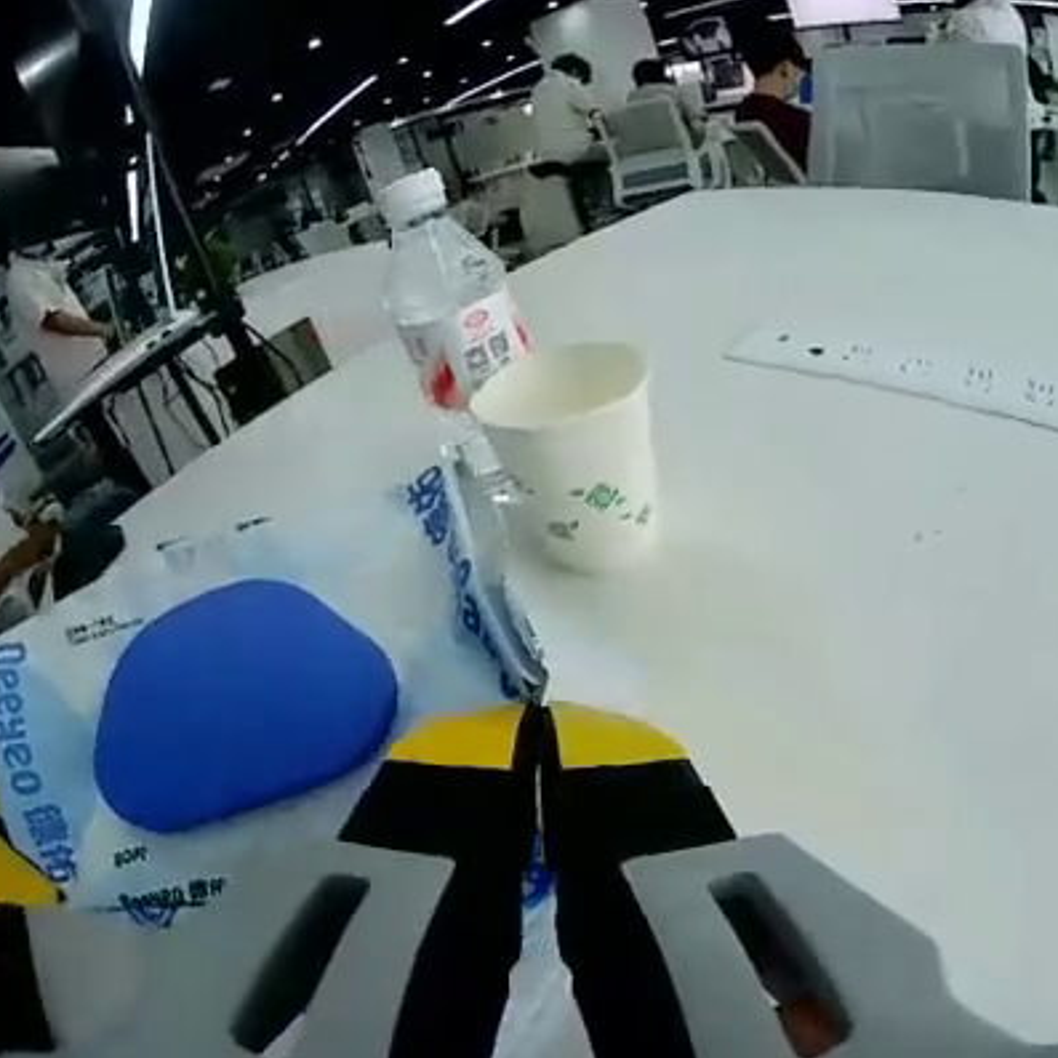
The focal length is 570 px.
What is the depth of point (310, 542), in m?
0.348
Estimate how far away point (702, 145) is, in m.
2.329
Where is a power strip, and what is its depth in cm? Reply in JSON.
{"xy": [960, 379], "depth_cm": 26.7}
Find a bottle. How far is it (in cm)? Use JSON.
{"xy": [451, 299], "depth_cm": 26.1}
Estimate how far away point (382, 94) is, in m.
4.635
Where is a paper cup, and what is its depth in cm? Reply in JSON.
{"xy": [558, 451], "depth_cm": 21.2}
